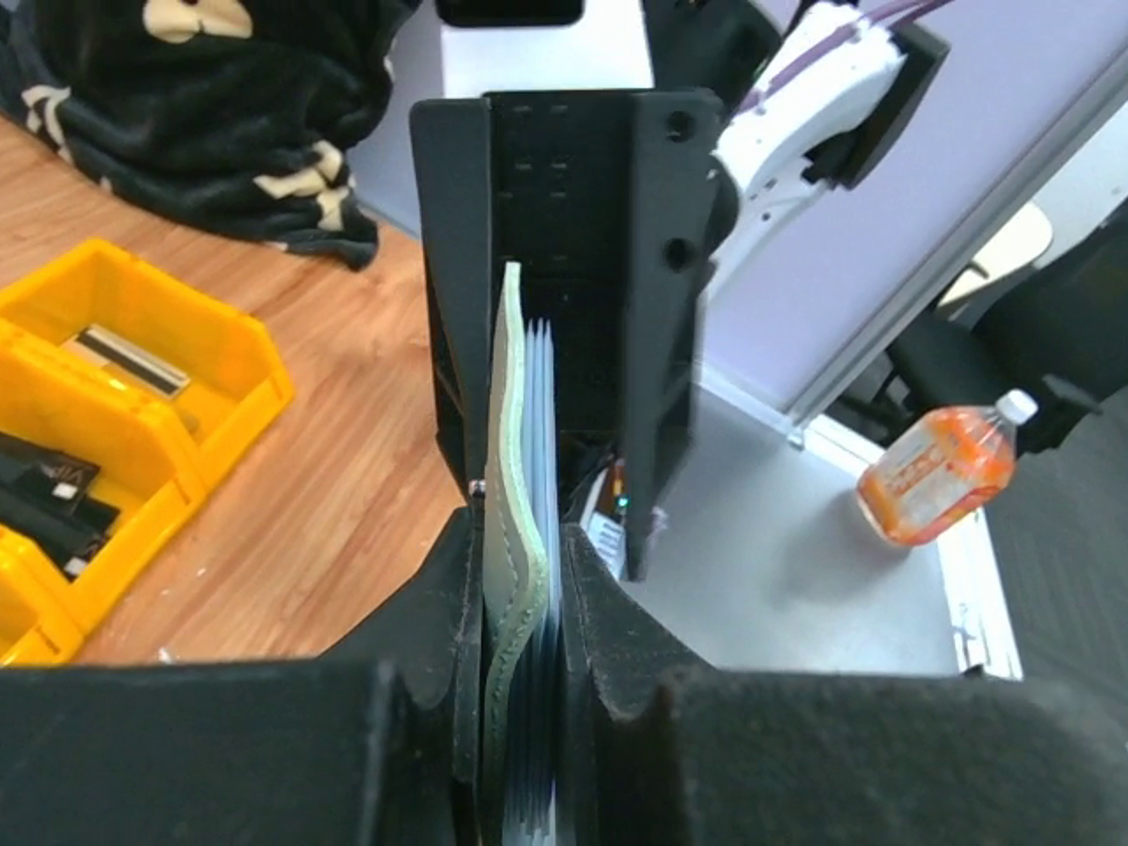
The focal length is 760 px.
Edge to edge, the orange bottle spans 105 millimeters.
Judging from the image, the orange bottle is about 205 millimeters long.
